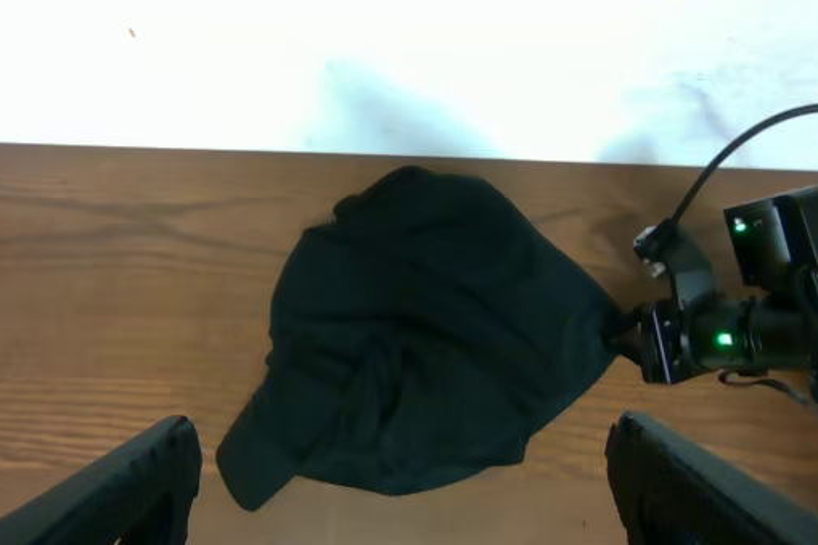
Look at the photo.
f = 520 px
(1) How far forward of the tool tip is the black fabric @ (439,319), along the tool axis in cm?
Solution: 35.2 cm.
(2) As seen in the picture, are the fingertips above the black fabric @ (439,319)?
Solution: No.
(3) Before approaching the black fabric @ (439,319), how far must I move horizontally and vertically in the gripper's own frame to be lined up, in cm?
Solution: Right by 3.2 cm; down by 20.2 cm.
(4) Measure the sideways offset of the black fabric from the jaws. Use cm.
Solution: Right by 3.2 cm.
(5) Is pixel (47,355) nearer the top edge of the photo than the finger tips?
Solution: Yes.
